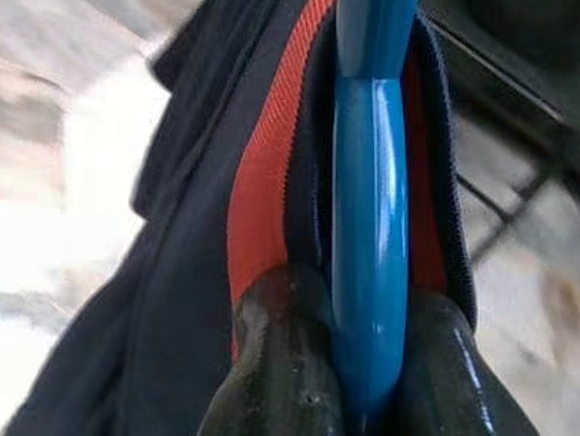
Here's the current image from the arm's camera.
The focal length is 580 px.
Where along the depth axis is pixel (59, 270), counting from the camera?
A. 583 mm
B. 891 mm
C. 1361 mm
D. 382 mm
B
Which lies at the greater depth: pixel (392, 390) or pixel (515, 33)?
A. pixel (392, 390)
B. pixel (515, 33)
B
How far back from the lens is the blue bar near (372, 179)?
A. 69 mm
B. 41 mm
A
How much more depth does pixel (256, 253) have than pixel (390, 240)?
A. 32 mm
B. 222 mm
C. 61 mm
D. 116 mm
A
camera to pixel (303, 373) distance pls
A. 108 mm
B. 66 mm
B
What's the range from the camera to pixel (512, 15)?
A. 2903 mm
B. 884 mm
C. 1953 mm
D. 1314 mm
B
